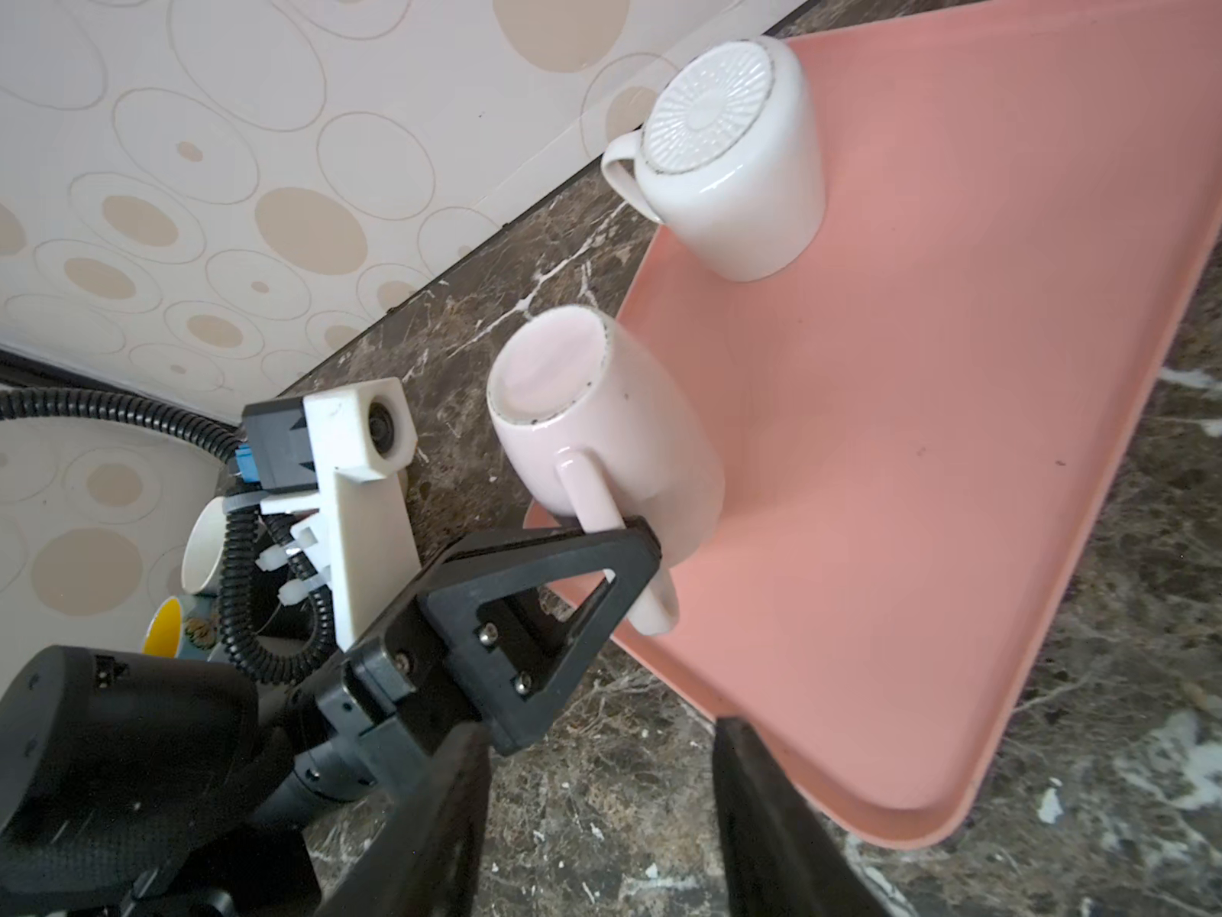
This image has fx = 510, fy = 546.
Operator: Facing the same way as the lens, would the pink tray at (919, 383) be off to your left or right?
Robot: right
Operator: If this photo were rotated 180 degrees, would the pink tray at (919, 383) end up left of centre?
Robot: yes
